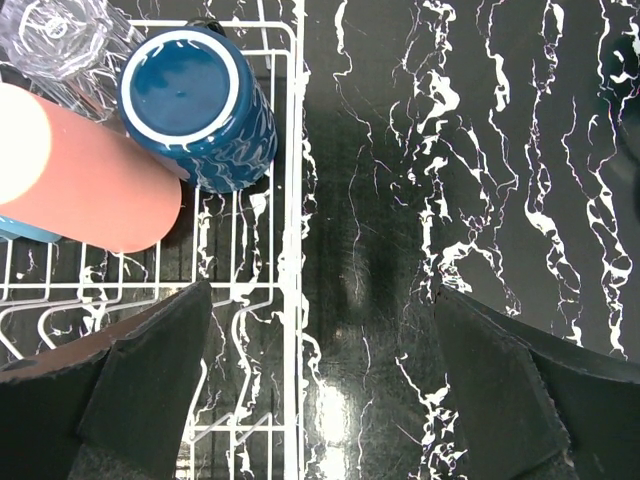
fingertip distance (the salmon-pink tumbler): 0.147 meters.
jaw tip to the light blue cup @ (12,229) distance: 0.226 meters.
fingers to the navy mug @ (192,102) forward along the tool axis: 0.129 meters.
